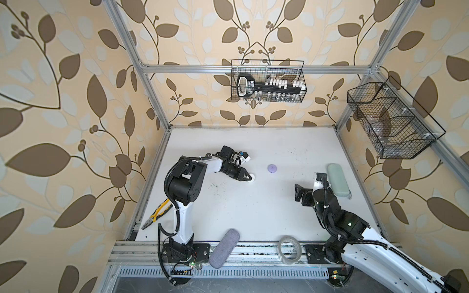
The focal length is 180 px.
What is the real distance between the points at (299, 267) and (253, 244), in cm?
19.8
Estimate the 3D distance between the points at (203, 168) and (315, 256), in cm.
59.7
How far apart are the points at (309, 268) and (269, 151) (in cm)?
60.4
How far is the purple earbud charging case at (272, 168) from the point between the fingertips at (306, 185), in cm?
24.3
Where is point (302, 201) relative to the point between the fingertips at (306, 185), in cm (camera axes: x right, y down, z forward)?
-4.7, 4.2, -9.0
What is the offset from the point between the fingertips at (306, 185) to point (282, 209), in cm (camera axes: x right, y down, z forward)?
-8.6, 14.1, 9.2
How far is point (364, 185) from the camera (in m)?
1.004
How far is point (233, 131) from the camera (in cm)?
121.5
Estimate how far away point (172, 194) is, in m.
0.560
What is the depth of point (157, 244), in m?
0.762
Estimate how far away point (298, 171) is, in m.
1.005
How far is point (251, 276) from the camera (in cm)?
70.9
